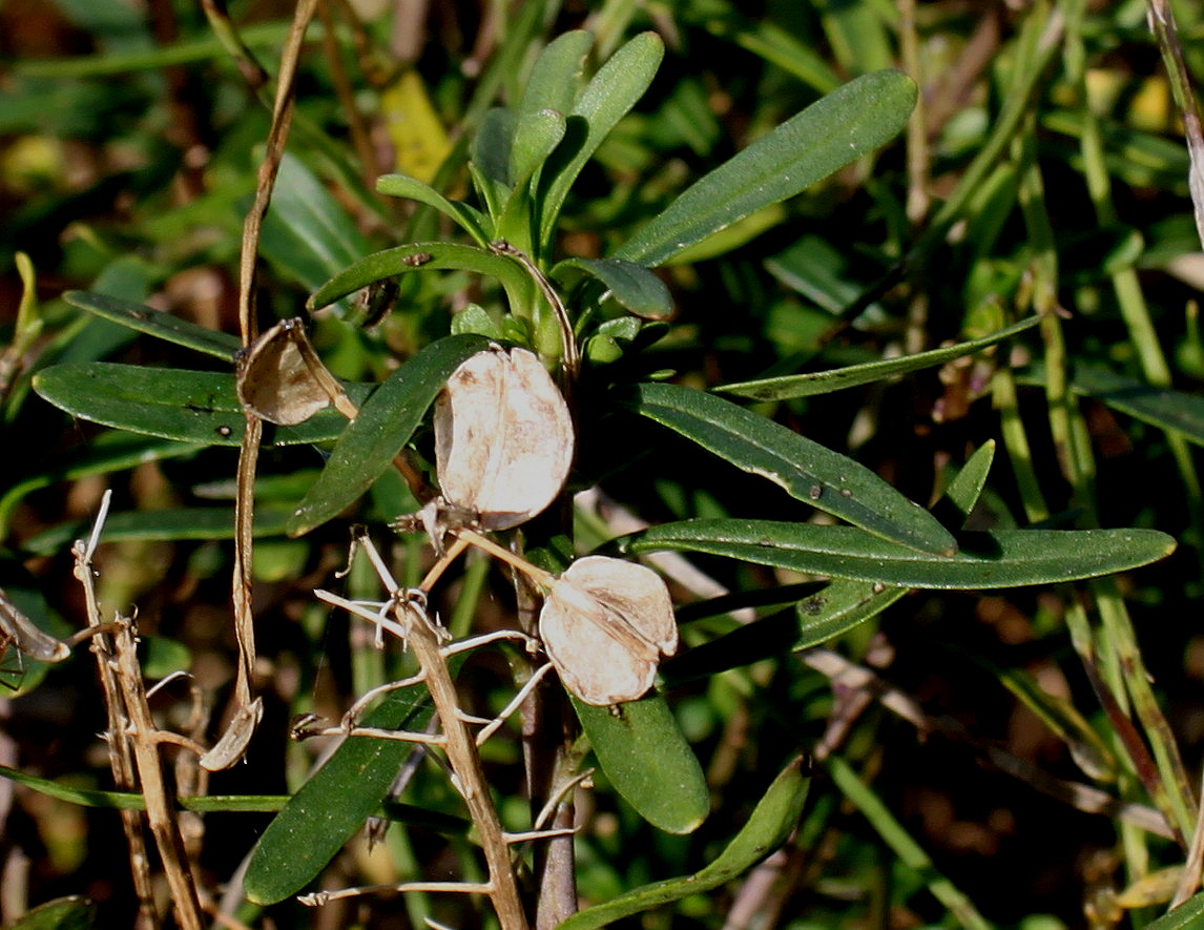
A straight line from the green leaf at (x=908, y=562) to the white seed pod at (x=502, y=437) would be 0.022 m long.
Seen from the camera, the white seed pod at (x=502, y=437) lies at a depth of 0.091 m.
Taking depth into account, the spot at pixel (x=928, y=439) and the spot at pixel (x=273, y=614) are 0.048 m apart.
